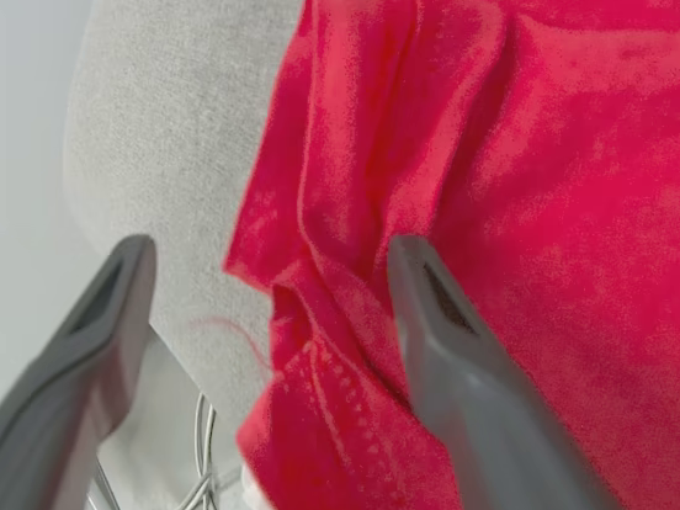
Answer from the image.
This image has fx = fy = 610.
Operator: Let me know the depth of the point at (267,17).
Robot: about 212 mm
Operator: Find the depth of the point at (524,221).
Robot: about 126 mm
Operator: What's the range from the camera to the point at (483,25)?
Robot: about 124 mm
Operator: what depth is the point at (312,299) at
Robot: about 131 mm
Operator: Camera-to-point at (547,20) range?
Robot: about 125 mm
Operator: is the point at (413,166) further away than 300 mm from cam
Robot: no
